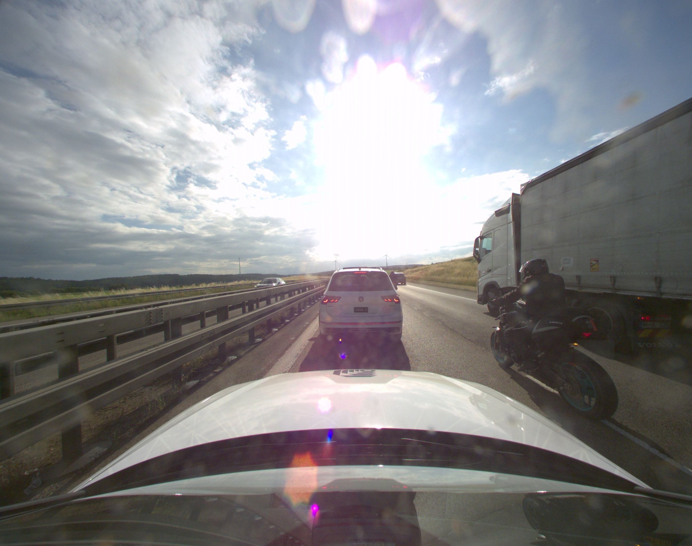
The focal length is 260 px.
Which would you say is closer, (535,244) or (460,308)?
(535,244)

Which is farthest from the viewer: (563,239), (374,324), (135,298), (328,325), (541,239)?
(135,298)

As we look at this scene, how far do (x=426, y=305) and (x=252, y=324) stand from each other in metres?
8.59

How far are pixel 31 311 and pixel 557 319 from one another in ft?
68.9

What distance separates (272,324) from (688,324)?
9133mm

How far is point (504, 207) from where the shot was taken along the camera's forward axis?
8436 mm

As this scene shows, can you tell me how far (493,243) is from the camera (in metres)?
9.39

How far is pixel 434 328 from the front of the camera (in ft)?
22.9

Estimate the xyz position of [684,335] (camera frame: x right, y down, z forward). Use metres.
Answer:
(5.37, 1.02, 4.17)

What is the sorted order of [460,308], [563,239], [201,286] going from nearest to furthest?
[563,239] → [460,308] → [201,286]

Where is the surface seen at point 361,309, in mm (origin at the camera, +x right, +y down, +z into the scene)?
(213, 753, 5172)

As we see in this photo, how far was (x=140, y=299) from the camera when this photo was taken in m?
19.4

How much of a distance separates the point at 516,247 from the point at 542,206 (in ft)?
4.80

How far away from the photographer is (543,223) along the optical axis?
650 centimetres

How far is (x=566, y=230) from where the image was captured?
19.0 ft

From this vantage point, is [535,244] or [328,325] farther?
[535,244]

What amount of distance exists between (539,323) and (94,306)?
22076mm

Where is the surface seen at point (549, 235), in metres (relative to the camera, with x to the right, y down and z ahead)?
(4.82, -0.86, 6.26)

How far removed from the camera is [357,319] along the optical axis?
5.33m

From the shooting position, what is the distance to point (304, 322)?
26.1 feet

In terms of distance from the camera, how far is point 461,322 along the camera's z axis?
303 inches

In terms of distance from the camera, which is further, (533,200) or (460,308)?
(460,308)

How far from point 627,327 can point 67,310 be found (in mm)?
22055
